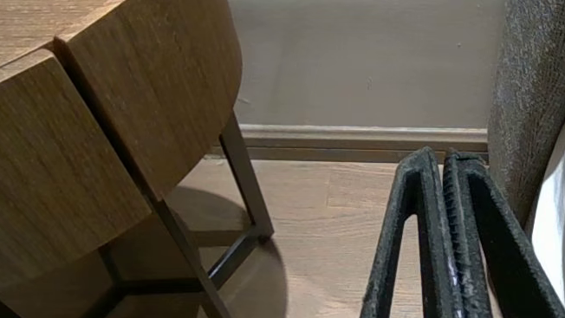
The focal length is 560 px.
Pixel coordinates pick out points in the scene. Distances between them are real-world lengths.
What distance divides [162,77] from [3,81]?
9.9 centimetres

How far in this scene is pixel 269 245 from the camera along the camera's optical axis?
3.639 feet

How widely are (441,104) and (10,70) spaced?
2.591ft

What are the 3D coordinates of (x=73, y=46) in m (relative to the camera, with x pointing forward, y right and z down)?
(0.336, -0.114, -0.062)

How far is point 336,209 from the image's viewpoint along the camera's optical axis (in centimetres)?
114.5

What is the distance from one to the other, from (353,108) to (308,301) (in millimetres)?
377

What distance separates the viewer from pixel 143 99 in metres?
0.39

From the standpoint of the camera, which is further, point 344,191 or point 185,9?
point 344,191

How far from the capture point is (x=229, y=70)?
46.8 cm

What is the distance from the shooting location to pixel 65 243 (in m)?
0.40

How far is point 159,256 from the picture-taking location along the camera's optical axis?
1023 millimetres

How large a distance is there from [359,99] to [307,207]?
10.28 inches

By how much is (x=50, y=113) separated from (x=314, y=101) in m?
0.76

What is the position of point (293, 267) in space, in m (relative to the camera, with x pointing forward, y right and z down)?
(1.059, 0.025, 0.208)

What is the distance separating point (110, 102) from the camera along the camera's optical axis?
369mm

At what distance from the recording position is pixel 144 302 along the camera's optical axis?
3.475ft

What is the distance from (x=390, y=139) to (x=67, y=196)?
82.6cm

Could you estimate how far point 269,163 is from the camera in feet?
4.21

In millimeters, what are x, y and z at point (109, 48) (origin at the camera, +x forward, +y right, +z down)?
(354, -100, -65)
